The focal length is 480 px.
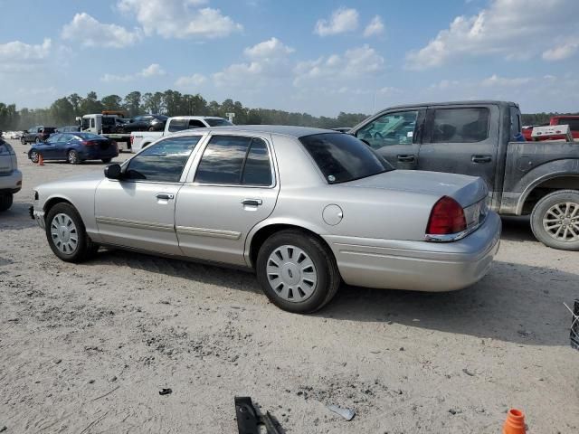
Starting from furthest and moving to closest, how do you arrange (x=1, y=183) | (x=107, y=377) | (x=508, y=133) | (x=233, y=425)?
(x=1, y=183)
(x=508, y=133)
(x=107, y=377)
(x=233, y=425)

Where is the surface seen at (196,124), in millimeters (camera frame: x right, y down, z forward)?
(-3346, -3346, 17453)

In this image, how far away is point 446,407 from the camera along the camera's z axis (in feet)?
9.05

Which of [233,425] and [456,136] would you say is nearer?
[233,425]

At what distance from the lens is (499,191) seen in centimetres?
643

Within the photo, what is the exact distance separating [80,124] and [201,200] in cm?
3283

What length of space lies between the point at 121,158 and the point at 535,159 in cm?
2150

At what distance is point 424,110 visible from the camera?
7039 millimetres

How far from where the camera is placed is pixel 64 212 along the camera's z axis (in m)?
5.40

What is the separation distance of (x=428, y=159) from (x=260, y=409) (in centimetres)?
503

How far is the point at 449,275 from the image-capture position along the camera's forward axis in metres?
3.51

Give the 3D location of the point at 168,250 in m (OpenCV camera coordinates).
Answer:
(-1.18, 0.32, 4.71)

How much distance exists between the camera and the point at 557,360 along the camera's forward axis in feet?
10.8

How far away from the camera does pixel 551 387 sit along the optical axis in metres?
2.96

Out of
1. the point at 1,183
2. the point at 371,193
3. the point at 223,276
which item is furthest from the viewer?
the point at 1,183

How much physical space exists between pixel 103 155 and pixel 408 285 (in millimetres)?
18804

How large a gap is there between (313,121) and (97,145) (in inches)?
351

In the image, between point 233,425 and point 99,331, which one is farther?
point 99,331

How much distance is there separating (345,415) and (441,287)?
1.34 metres

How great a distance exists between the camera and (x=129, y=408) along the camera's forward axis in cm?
276

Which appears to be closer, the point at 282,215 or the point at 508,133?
the point at 282,215

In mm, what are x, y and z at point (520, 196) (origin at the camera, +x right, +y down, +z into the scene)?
(3015, -265, 6309)

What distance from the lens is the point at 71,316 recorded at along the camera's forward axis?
4039 mm
